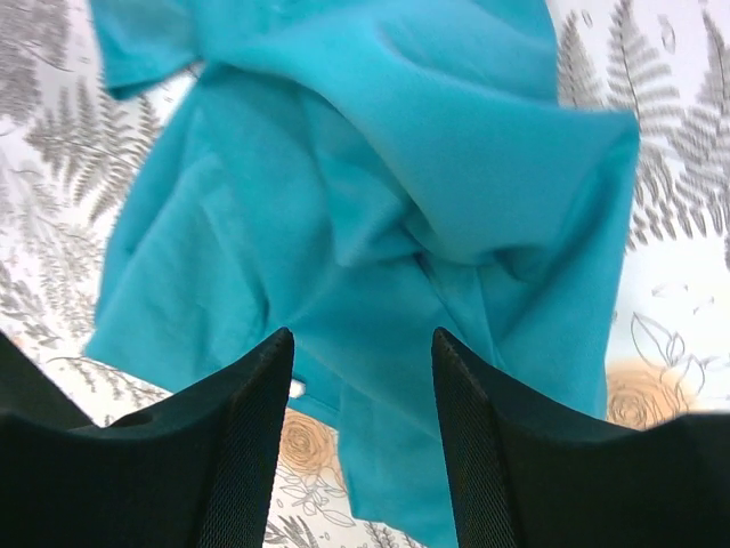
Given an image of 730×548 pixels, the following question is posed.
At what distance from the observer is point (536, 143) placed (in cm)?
13.7

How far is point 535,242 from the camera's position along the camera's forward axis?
16.1 cm

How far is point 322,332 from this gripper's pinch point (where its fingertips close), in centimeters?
5.1

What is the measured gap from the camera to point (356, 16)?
127 mm

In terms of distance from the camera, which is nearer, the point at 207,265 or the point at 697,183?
the point at 697,183

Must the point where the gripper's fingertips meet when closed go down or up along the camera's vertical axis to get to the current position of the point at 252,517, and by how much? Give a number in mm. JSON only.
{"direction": "down", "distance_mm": 32}

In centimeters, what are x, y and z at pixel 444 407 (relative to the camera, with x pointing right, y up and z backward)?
(2.2, -3.5, -12.3)

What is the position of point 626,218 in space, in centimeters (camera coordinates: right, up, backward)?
(9.9, 2.3, -16.8)

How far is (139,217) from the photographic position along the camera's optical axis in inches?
9.90

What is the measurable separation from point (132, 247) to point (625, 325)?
0.25 m

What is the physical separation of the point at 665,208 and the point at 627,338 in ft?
0.18

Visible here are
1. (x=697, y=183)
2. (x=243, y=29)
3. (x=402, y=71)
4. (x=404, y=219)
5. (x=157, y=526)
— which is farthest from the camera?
(x=243, y=29)

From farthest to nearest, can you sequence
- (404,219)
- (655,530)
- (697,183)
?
(697,183), (404,219), (655,530)

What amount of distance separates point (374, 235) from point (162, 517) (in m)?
0.11

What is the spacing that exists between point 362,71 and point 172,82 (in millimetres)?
188

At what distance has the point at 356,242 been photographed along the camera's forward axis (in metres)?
0.16

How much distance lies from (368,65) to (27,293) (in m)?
0.34

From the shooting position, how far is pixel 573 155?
14.6cm

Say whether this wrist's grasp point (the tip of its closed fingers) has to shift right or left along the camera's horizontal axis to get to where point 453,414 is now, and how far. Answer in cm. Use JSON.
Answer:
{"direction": "right", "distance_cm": 2.3}

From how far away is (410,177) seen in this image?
0.423 ft

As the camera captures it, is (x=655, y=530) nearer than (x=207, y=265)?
Yes

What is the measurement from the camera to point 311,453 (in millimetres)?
260

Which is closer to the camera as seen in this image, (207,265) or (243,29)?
(243,29)

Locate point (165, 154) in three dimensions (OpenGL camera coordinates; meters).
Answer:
(-0.112, 0.070, -0.249)

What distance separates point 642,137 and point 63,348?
15.02 inches

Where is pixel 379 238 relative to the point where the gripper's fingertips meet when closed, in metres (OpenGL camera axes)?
(0.006, 0.033, -0.005)

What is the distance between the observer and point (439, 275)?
0.20 metres
